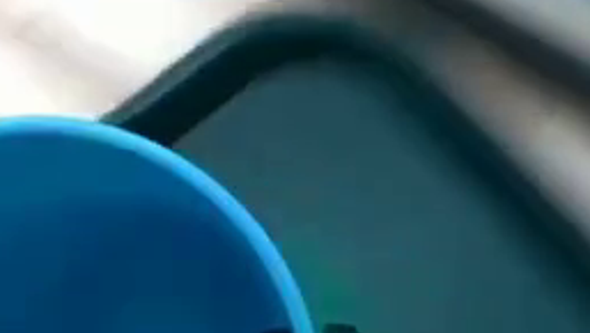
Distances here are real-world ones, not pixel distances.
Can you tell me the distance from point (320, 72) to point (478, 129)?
0.233 feet

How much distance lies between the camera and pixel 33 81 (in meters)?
0.346

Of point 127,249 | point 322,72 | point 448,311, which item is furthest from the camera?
point 322,72

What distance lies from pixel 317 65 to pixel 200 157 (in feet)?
0.210

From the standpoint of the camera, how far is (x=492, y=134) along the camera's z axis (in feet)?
0.999

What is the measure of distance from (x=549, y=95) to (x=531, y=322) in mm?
95

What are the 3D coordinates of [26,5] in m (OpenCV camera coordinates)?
(-0.133, -0.079, 0.362)

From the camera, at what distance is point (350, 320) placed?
29.6 cm

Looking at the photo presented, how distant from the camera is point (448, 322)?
0.294 metres

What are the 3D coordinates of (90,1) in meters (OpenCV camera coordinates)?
(-0.100, -0.080, 0.360)

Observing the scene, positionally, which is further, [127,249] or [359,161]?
[359,161]

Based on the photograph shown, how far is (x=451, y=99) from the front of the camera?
0.308m

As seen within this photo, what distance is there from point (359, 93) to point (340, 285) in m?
0.085

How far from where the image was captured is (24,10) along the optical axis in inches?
14.20

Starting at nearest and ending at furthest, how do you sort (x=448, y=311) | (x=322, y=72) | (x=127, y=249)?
1. (x=127, y=249)
2. (x=448, y=311)
3. (x=322, y=72)

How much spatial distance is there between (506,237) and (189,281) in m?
0.182

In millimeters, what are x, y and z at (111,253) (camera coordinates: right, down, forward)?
(-37, 18, 146)

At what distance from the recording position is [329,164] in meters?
0.319

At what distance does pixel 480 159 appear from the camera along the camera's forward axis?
308 millimetres

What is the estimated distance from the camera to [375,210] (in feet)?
1.020
